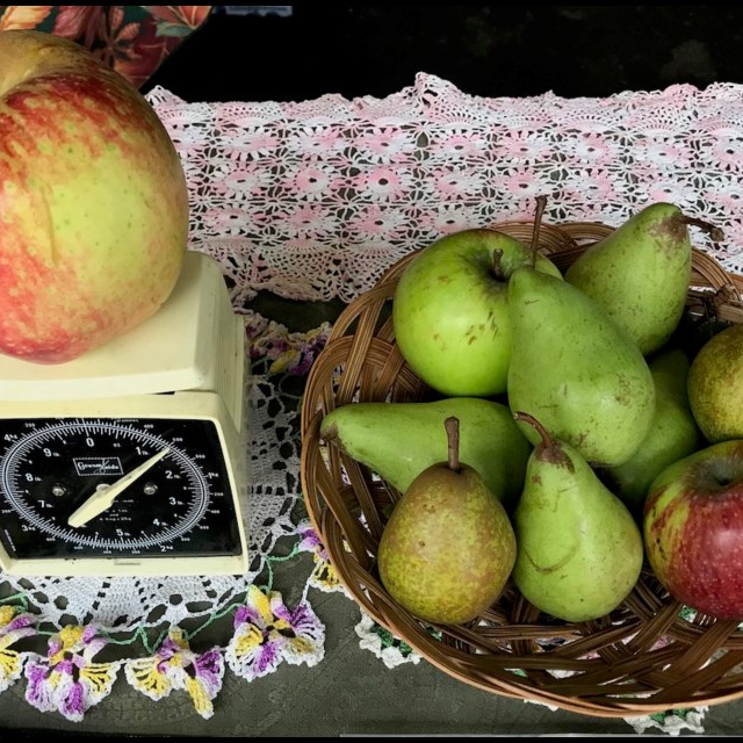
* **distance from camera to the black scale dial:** 55.8 centimeters
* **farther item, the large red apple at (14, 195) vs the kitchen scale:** the kitchen scale
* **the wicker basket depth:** 56.2 centimeters
